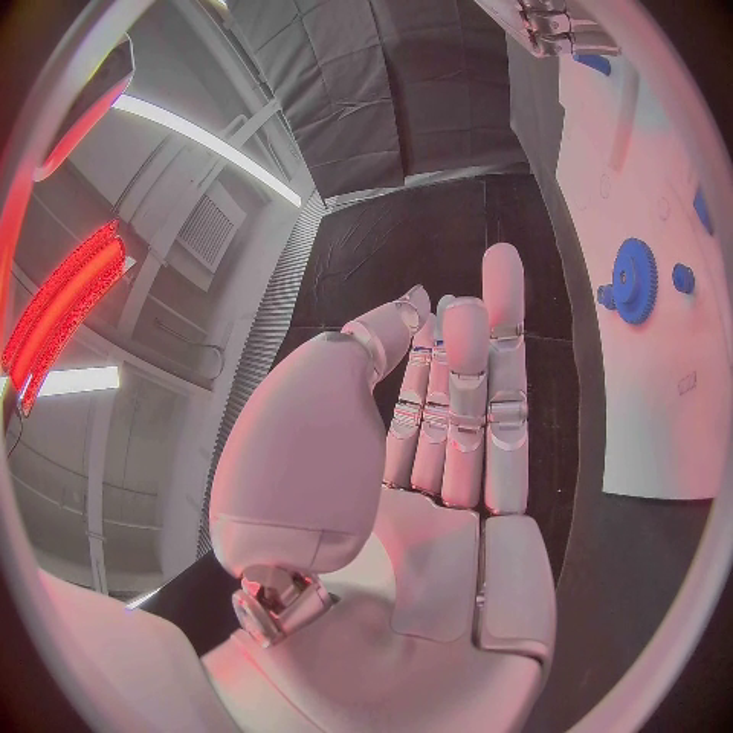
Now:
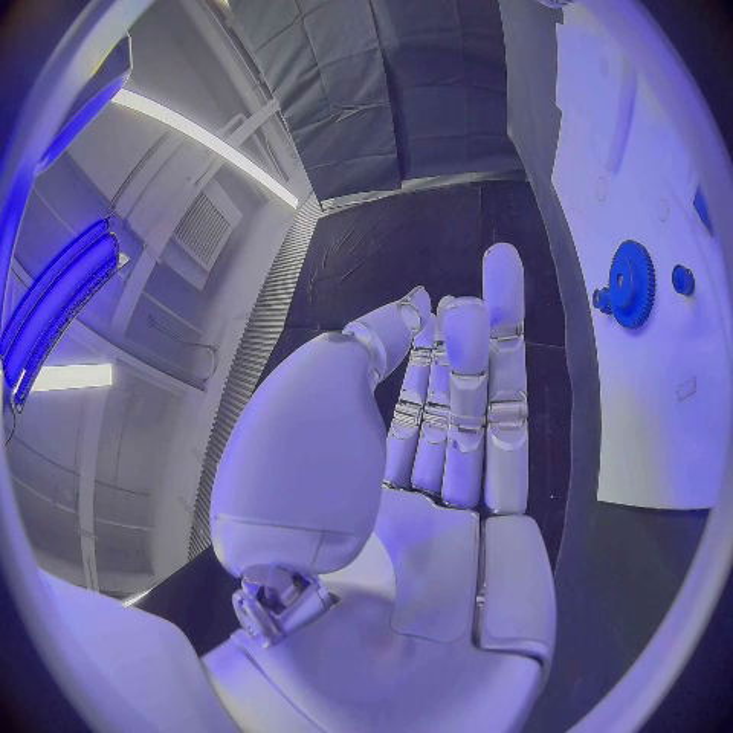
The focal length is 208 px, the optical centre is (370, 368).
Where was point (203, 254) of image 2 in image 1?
[208, 255]
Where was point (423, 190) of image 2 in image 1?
[427, 185]
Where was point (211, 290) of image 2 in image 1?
[216, 291]
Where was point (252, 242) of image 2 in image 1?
[256, 241]
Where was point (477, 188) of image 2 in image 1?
[481, 182]
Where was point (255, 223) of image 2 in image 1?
[259, 223]
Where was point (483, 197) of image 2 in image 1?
[487, 191]
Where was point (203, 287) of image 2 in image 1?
[209, 288]
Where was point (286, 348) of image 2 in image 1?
[290, 347]
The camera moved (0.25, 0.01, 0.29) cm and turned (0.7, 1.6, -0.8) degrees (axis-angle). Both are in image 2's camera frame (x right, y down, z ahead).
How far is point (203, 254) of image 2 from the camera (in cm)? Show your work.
In image 1: (208, 255)
Lens distortion: too large to triangulate
Depth ≈ 154.3 cm
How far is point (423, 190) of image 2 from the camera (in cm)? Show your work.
In image 1: (427, 185)
Lens distortion: too large to triangulate
Depth ≈ 110.7 cm
